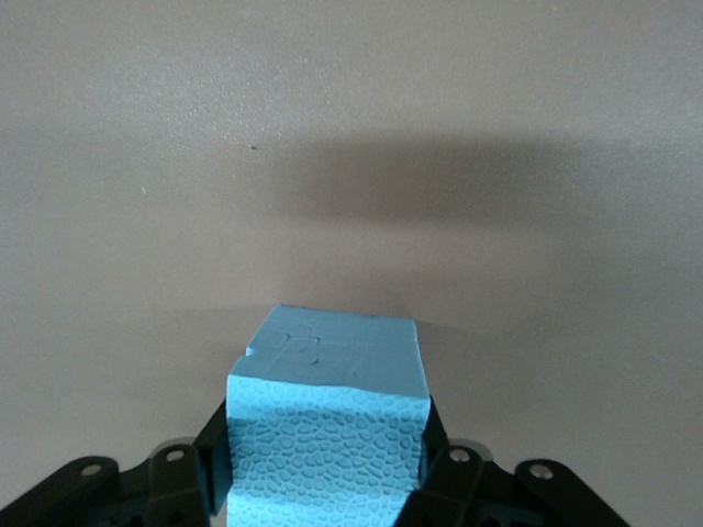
Question: Tell me how far into the scene the light blue block at <326, 429> sits, measured from the camera. Report lengths in cm. Leave out the unit.
Answer: 12.5

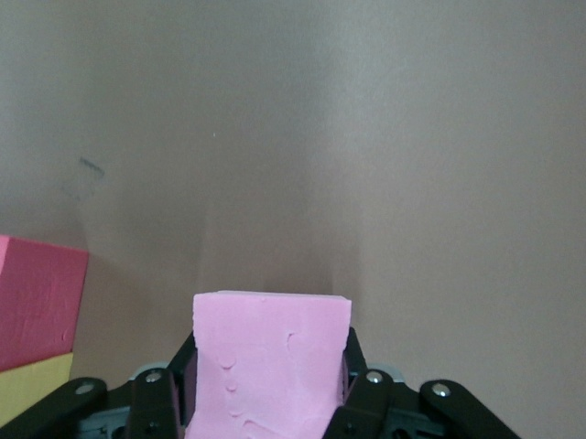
Question: Tell me how far into the scene the red block at <37, 301> sits, measured from the camera. Report lengths in cm. Leave out the unit.
Answer: 17.6

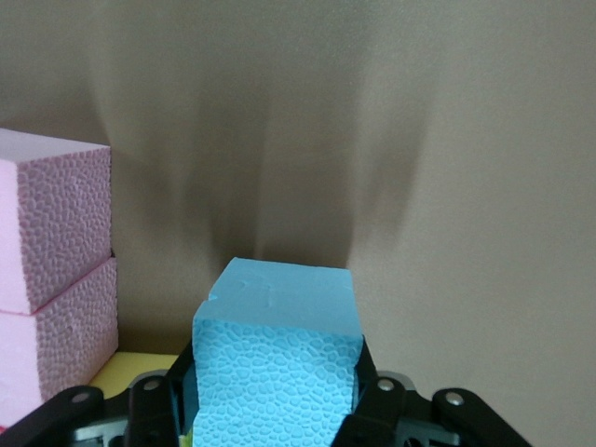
Question: Tell me how far into the scene the light blue block at <277, 362> sits, measured from the camera. Report lengths in cm. Leave out the unit.
Answer: 12.3

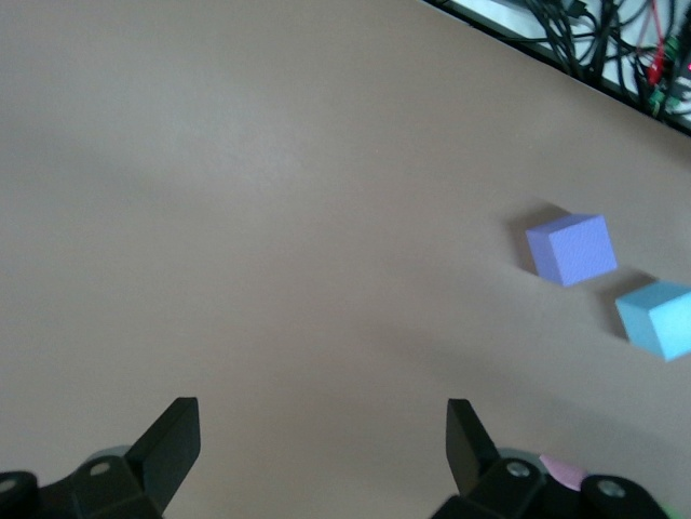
Question: Tell me how far into the scene the loose purple cube at <571, 249> sits, measured from the camera. Report lengths in cm. Leave out the unit.
Answer: 44.0

